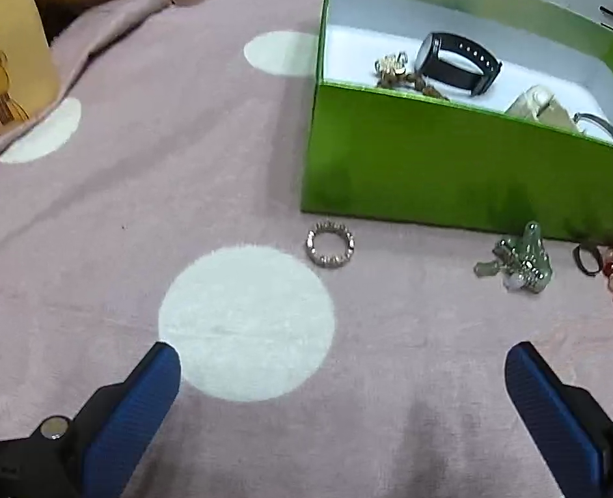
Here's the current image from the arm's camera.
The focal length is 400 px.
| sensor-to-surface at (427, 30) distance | 29.1 centimeters. |
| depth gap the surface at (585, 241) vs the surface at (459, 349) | 3.5 centimeters. |
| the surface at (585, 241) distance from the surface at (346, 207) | 14.6 centimeters. |
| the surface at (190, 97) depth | 23.3 centimeters. |
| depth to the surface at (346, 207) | 18.6 centimeters. |
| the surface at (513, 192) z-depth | 16.7 centimeters. |
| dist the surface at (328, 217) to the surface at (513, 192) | 9.0 centimeters. |
